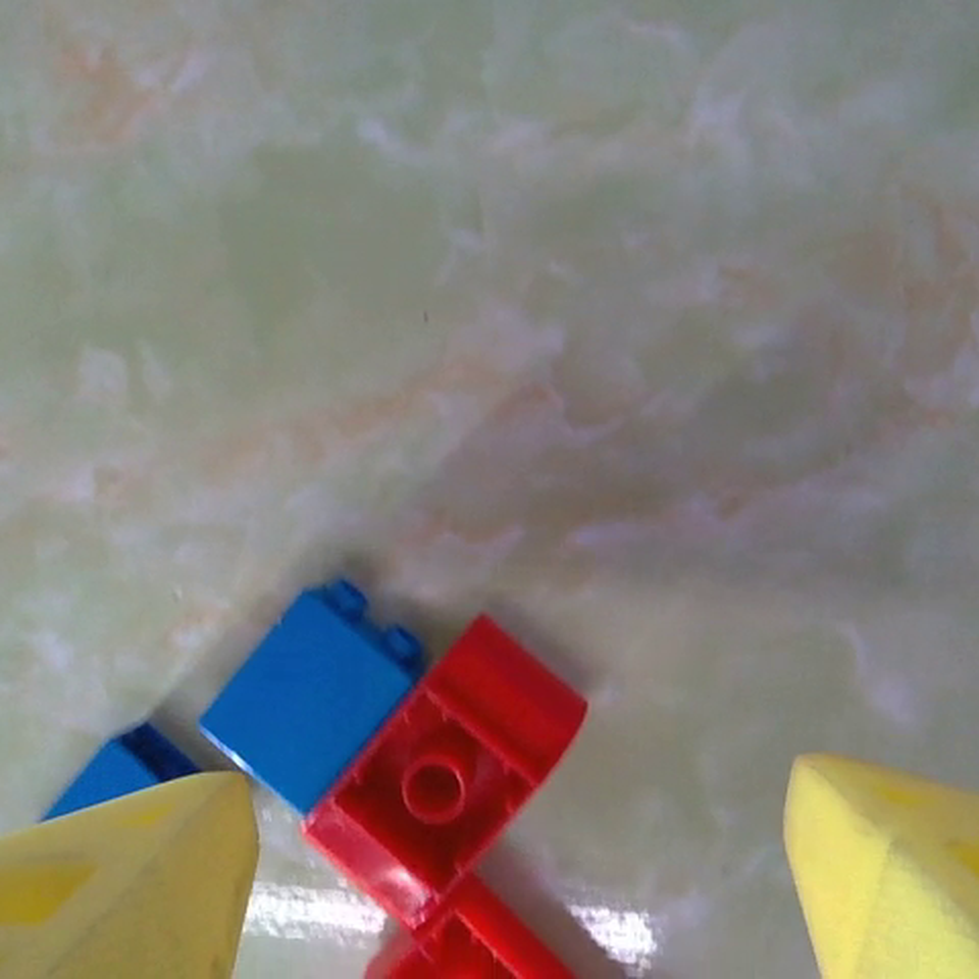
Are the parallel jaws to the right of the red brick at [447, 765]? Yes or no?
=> yes
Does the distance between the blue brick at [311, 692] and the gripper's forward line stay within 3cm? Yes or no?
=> no
